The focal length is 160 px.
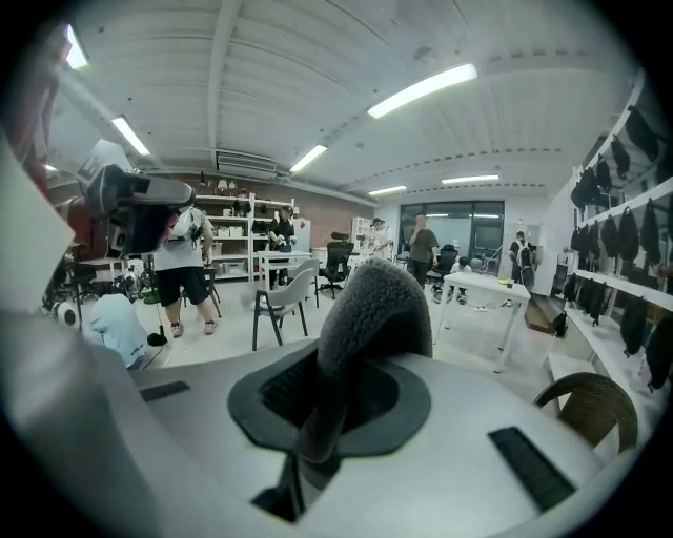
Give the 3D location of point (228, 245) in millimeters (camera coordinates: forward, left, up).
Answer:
(3377, 2568, 425)

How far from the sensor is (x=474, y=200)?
11.349ft

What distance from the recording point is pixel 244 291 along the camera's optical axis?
2769 millimetres

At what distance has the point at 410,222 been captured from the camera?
521.1 cm

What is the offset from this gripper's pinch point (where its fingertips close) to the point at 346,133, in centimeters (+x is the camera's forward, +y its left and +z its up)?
(195.4, -17.6, 206.3)

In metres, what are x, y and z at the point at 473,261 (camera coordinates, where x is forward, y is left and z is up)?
(3.764, -4.028, 0.055)

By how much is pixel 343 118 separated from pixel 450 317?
10.576 feet

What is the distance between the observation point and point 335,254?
8.758 ft

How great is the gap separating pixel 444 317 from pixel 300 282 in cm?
221.5

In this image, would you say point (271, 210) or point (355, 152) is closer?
point (355, 152)

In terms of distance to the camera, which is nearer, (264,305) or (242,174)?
(264,305)

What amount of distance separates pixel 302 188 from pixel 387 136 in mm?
2794

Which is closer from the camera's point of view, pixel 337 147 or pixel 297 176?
pixel 337 147

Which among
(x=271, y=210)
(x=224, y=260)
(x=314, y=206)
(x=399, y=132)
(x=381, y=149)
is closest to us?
(x=399, y=132)

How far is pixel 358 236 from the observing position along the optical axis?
5746 millimetres

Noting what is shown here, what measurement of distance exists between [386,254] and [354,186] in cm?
260.8

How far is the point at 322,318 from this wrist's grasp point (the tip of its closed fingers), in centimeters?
204.1

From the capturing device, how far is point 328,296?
279.0cm

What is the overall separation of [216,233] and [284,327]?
2.70 meters

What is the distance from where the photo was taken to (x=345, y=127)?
2.06 m

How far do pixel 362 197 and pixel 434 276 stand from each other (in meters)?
3.69

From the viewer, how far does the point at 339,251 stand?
2.67 m

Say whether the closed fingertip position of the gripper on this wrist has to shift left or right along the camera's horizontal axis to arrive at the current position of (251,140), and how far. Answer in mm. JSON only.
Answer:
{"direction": "left", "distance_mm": 1580}

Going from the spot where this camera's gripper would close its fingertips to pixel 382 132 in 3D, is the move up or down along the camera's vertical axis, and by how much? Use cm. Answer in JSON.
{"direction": "up", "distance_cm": 223.5}

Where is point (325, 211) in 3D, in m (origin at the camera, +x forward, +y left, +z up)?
(4.977, 0.330, 1.663)

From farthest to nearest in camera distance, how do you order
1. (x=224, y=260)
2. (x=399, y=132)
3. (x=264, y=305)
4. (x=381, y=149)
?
(x=224, y=260)
(x=381, y=149)
(x=399, y=132)
(x=264, y=305)

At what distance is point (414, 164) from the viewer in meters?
3.04
